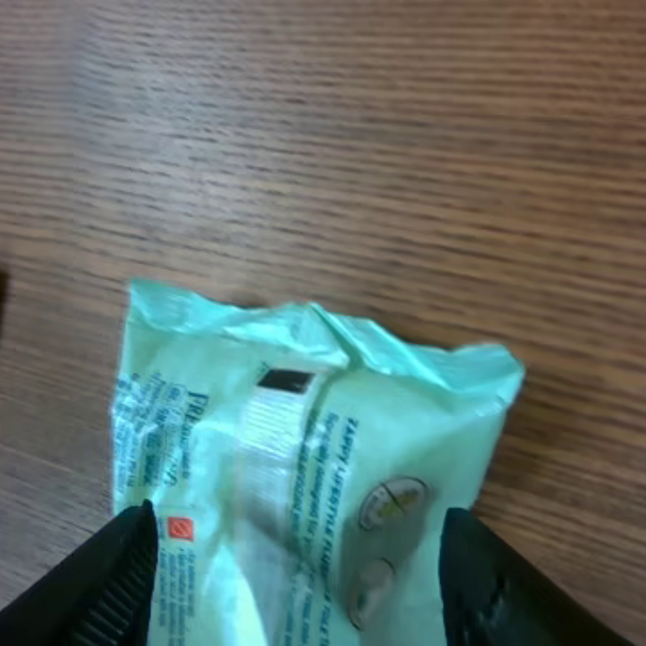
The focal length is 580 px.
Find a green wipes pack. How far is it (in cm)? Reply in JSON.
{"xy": [305, 429], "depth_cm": 9.7}
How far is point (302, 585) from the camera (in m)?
0.100
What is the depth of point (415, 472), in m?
0.097
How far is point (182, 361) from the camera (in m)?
0.114
